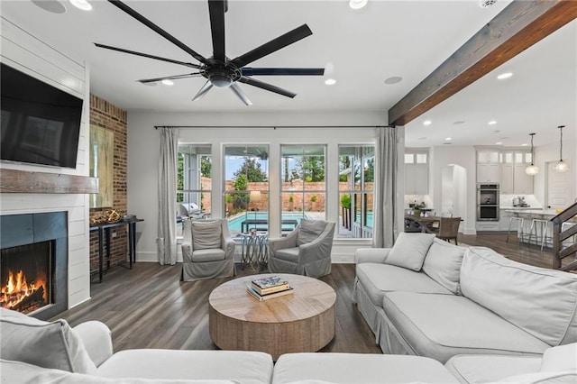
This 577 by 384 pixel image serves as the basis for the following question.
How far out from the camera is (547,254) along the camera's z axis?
550 cm

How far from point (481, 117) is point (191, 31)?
5.68 meters

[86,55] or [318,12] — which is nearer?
[318,12]

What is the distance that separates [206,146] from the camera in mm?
5227

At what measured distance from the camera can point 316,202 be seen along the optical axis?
17.4ft

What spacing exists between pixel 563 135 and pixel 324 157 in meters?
6.74

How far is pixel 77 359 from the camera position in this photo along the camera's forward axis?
2.82ft

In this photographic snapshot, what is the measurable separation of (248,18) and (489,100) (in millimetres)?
4284

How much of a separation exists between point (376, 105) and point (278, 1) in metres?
3.06

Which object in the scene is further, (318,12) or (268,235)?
(268,235)

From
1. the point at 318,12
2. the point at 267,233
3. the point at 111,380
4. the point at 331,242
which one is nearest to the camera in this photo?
the point at 111,380

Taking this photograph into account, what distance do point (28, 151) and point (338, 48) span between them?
3319 mm

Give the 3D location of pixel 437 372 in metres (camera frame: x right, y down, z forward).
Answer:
(0.73, 0.89, 1.25)

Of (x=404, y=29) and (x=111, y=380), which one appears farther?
(x=404, y=29)

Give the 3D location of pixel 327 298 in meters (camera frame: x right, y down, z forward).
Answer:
(0.36, 0.98, 2.35)

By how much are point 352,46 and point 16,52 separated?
3326mm

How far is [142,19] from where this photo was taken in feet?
5.35

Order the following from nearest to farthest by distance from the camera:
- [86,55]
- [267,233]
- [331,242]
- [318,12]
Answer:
[318,12]
[86,55]
[331,242]
[267,233]

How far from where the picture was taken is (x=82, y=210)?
321cm

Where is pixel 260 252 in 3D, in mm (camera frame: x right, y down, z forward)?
(-537, 1151, 4824)

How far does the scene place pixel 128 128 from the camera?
5066 millimetres

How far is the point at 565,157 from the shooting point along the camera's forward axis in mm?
7512

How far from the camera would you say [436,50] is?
284 centimetres
